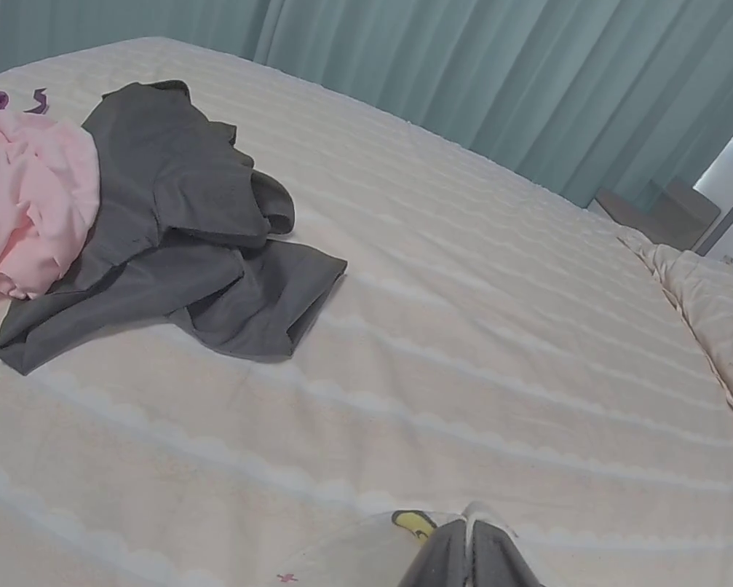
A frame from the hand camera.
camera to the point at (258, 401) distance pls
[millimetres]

Depth: 262 mm.

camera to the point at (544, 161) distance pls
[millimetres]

Depth: 1283 mm.

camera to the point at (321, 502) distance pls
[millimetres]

Depth: 215 mm.

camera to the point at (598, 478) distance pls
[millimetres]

Depth: 274 mm.

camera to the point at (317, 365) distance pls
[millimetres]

Depth: 300 mm.

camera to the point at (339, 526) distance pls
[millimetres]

Depth: 206 mm.

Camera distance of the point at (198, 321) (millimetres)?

About 292 mm from the camera.

